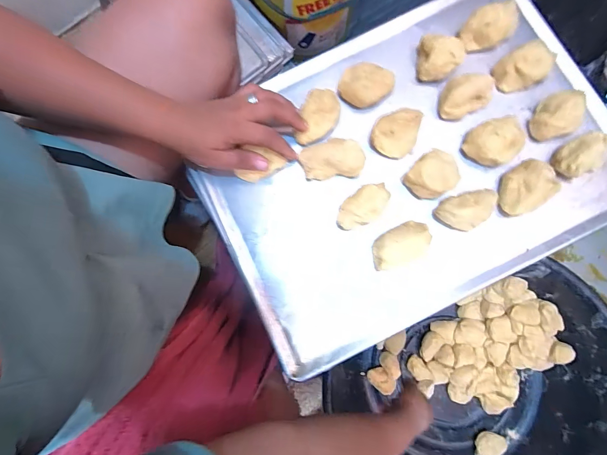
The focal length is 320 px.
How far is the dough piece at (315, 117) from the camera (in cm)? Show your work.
Opposite edges: (316, 88), (316, 142)
Physical size: about 6.2 cm
Size in the image = 142 - 88 = 54 px
Distance = focal length * physical size / size in the image = 320 * 6.2 / 54 = 36.7 cm
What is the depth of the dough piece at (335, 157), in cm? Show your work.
Opposite edges: (298, 161), (364, 155)
Physical size: about 7.5 cm
Size in the image = sqrt((364 - 298)^2 + (161 - 155)^2) = 66 px
Distance = focal length * physical size / size in the image = 320 * 7.5 / 66 = 36.4 cm
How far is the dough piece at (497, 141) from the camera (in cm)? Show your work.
Opposite edges: (462, 142), (525, 142)
Physical size: about 7.0 cm
Size in the image = 525 - 462 = 63 px
Distance = focal length * physical size / size in the image = 320 * 7.0 / 63 = 35.6 cm
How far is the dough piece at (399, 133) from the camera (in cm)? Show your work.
Opposite edges: (370, 134), (418, 134)
Physical size: about 5.4 cm
Size in the image = 418 - 370 = 48 px
Distance = focal length * physical size / size in the image = 320 * 5.4 / 48 = 36.0 cm
